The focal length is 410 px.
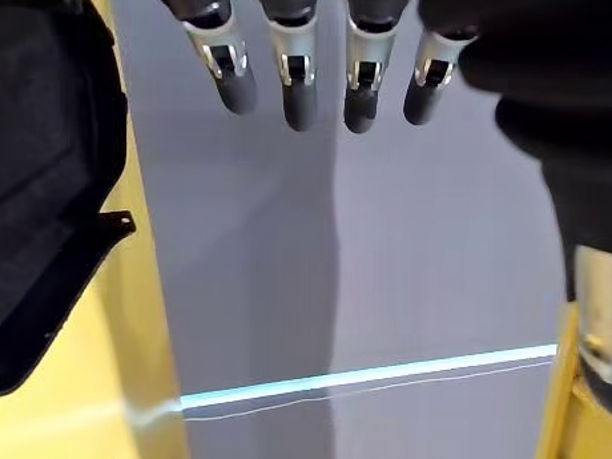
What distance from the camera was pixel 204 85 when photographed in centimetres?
67.3

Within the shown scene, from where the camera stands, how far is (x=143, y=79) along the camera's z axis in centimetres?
65.7

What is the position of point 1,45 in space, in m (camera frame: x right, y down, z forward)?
(-0.142, -0.086, 0.209)

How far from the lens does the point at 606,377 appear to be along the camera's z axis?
8.8 centimetres

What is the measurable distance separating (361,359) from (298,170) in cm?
41.3

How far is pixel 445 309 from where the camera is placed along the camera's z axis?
850 mm

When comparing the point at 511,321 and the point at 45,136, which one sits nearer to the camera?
the point at 45,136

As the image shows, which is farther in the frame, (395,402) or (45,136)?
(395,402)

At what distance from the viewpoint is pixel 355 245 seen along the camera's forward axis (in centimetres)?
78.5

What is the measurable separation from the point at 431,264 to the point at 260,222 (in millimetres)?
352

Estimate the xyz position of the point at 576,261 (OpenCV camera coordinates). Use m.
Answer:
(0.053, 0.006, 0.078)

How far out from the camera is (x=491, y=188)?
2.615 ft

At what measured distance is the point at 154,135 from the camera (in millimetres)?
678

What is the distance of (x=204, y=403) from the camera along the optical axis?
81.7cm

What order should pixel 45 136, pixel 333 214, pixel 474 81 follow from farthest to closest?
pixel 333 214
pixel 45 136
pixel 474 81

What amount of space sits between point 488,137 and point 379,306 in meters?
0.386

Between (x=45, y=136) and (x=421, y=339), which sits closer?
(x=45, y=136)

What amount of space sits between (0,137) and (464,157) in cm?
72.4

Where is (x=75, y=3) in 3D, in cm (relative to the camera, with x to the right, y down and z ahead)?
(-13.7, -13.4, 26.4)

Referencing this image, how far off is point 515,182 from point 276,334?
1.828ft

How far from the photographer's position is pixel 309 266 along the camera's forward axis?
0.782m

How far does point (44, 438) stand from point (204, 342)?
546mm

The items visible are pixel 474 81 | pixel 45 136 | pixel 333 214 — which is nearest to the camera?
pixel 474 81
